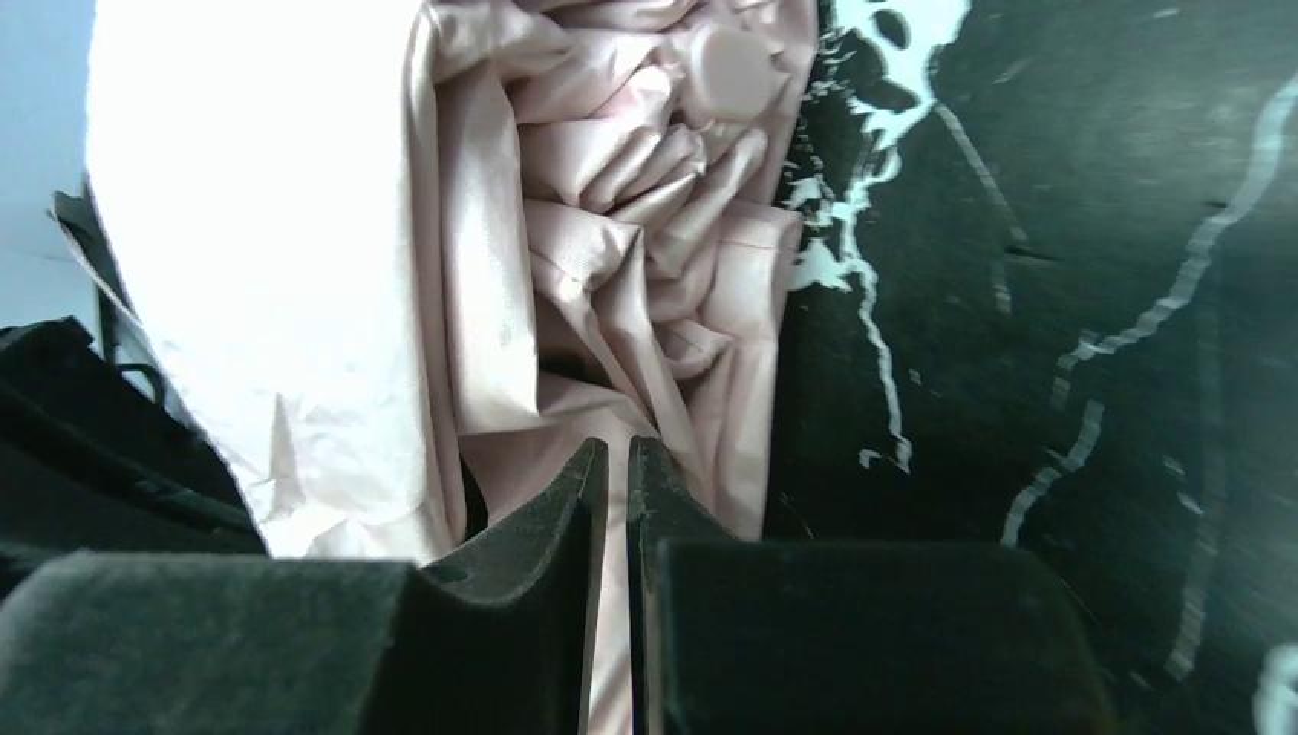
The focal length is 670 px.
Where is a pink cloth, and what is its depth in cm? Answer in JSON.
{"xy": [426, 202], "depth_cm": 10.3}
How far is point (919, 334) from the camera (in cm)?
13.4
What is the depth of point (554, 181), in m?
0.122
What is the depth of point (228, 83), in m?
0.103
